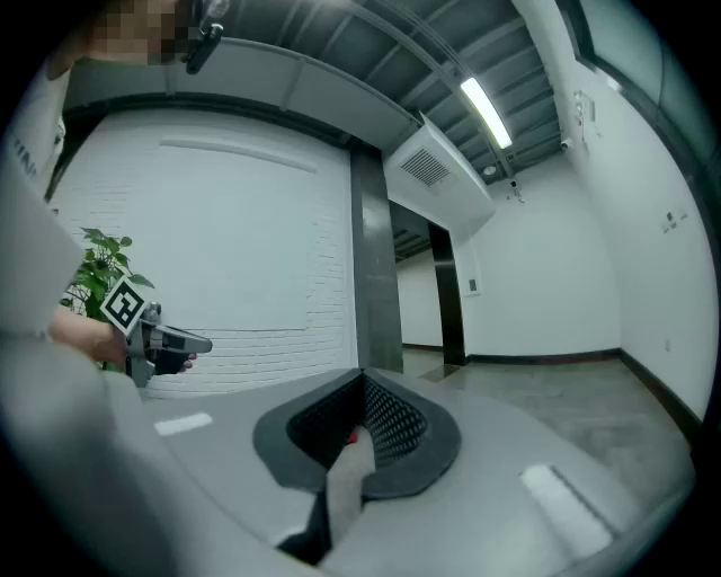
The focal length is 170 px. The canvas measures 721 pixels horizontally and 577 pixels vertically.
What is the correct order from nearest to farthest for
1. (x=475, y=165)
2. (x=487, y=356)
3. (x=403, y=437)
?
(x=403, y=437) < (x=475, y=165) < (x=487, y=356)

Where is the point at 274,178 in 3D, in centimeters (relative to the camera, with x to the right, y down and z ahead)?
(-85.7, -106.3, 139.8)

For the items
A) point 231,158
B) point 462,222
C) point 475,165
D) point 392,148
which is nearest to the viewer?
point 231,158

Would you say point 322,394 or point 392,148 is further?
point 392,148

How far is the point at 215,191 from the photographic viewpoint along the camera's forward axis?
108.9 cm

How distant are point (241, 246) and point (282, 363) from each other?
97.5 cm

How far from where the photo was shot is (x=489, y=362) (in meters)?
2.325

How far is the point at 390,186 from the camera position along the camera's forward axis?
2.044 metres

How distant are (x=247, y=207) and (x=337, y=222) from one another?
86.3 centimetres

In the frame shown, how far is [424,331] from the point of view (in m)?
3.498

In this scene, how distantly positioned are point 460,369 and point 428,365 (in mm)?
538

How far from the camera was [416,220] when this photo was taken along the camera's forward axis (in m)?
2.628

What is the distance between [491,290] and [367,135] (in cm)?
288.2

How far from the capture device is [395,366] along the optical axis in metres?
1.461

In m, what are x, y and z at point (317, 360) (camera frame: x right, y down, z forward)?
(-0.374, 0.610, 1.337)

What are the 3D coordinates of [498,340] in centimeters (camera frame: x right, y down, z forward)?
(221.8, 87.4, 227.0)

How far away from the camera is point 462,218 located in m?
2.617

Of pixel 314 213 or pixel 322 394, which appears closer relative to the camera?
pixel 322 394

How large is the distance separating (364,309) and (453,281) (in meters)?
2.055

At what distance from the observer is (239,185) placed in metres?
1.209

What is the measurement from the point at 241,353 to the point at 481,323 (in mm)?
3268

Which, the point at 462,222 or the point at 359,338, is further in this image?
the point at 462,222

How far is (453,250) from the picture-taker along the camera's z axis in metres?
2.923
